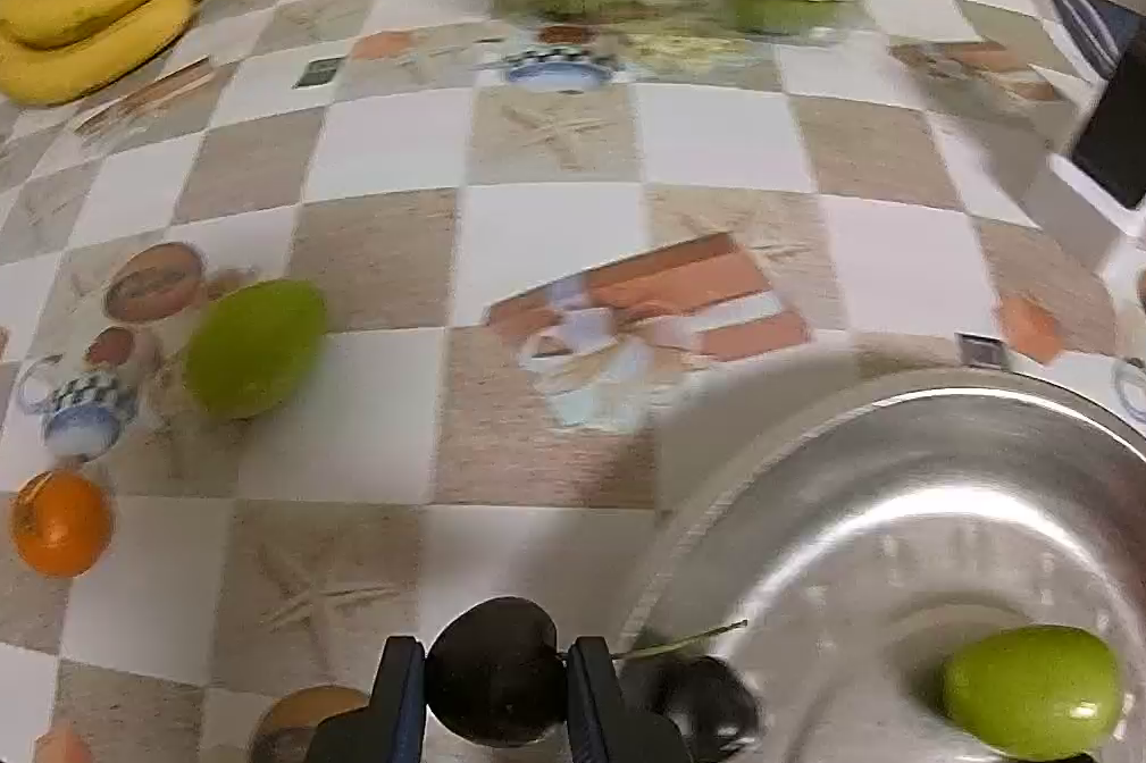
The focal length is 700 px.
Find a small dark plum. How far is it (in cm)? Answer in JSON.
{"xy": [493, 664], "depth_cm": 11.9}
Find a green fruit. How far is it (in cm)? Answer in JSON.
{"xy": [1036, 690], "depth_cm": 12.7}
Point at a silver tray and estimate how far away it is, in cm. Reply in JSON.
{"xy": [917, 516], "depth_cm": 17.5}
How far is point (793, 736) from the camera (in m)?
0.164
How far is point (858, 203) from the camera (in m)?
0.218
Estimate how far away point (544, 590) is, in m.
0.191
